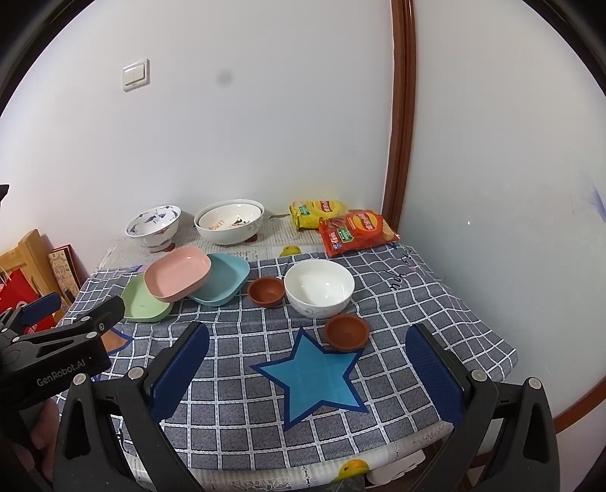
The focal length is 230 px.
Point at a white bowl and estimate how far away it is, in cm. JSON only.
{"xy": [318, 287], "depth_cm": 44.3}
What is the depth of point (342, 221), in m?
0.573
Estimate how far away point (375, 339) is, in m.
0.360
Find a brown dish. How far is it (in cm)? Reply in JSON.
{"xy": [345, 332], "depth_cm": 36.6}
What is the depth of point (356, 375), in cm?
31.0
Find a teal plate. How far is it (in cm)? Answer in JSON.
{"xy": [228, 275], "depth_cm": 48.9}
